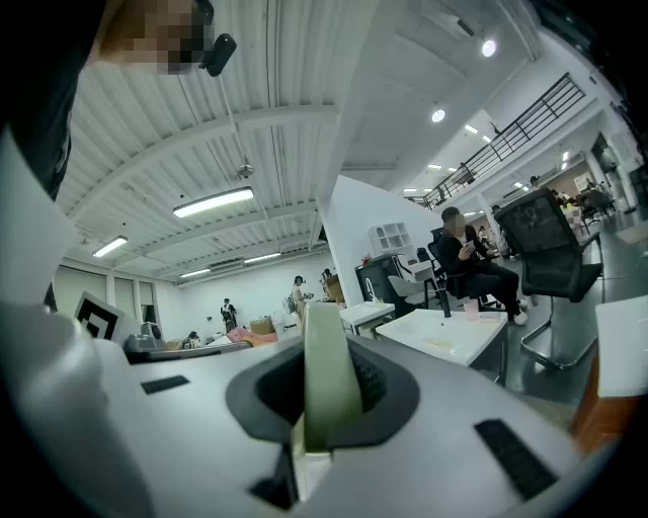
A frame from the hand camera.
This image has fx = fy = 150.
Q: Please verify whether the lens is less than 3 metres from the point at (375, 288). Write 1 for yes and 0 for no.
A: 1
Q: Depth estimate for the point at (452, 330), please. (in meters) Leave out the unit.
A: 0.65
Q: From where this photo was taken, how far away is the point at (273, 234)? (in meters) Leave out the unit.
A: 3.88
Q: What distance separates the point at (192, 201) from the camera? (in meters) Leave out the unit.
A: 1.58
